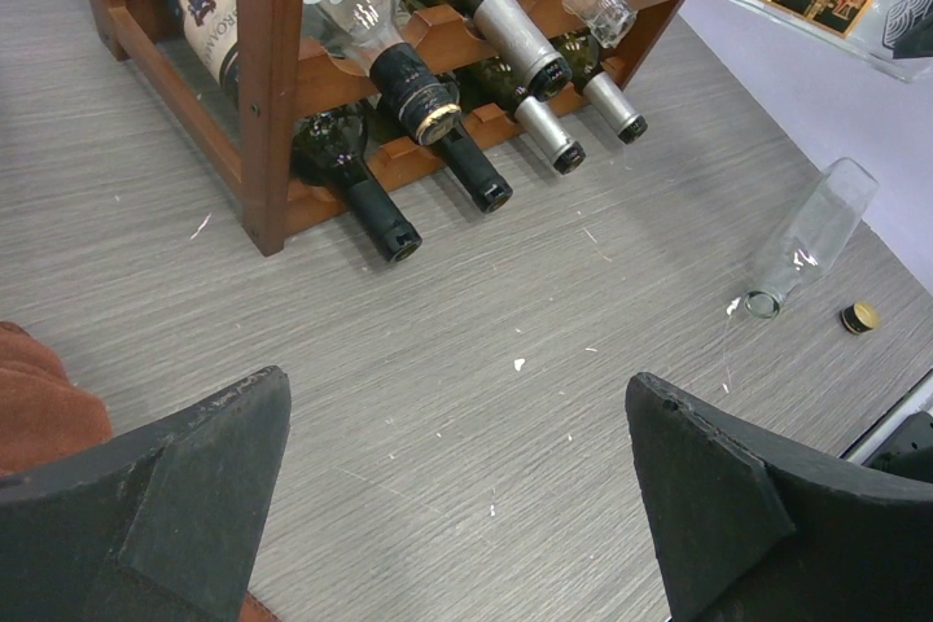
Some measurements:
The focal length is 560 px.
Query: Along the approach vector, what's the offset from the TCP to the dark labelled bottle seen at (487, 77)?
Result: 15.2 in
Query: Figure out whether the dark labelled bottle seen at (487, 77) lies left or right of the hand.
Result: right
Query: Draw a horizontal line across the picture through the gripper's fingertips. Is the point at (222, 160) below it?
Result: no
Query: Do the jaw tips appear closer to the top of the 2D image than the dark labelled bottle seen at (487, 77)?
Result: no
